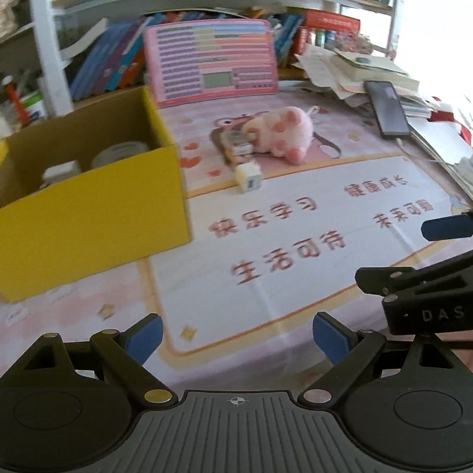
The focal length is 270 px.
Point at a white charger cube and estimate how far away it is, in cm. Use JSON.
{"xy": [248, 177], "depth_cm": 32.9}
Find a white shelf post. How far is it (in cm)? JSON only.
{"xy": [50, 58], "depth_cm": 36.5}
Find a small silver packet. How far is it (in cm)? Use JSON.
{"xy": [235, 144], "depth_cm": 37.3}
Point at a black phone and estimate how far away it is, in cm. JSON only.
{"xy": [387, 107], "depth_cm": 47.5}
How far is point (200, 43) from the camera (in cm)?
49.9
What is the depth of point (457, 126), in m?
0.714
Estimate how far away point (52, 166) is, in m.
0.335
